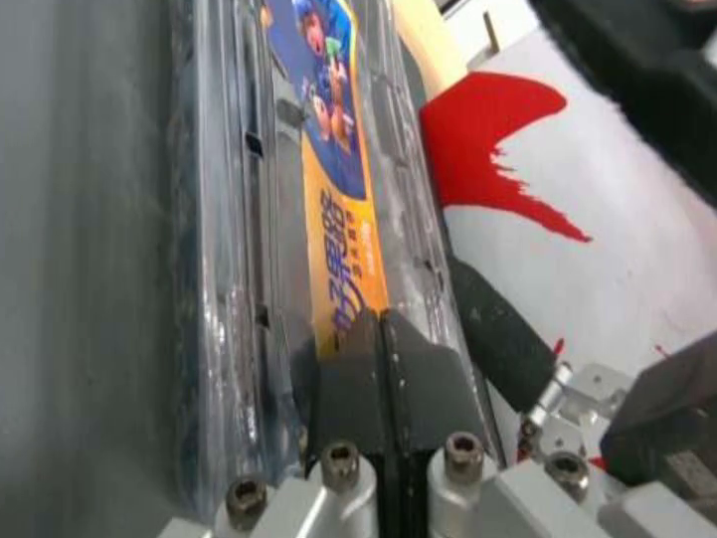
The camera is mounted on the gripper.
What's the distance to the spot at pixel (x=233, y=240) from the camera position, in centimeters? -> About 12.9 centimeters.
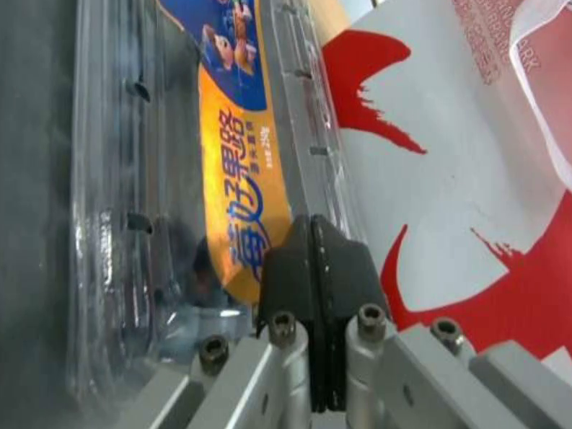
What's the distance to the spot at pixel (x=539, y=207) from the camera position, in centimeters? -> About 24.0 centimeters.
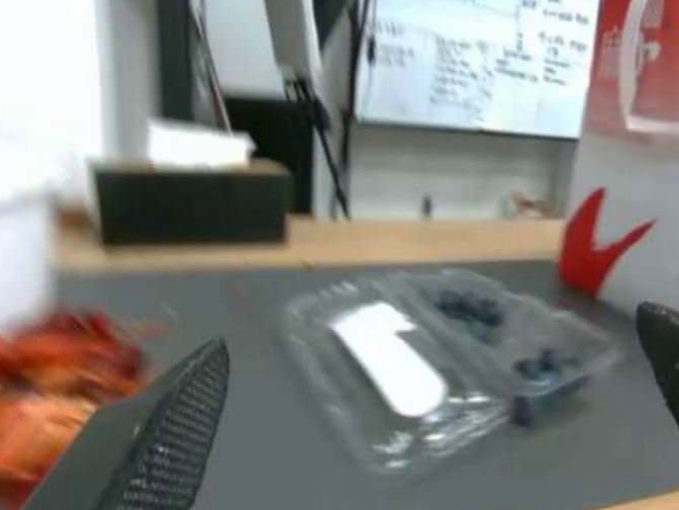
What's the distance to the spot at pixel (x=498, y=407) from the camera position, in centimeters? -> About 32.2 centimeters.
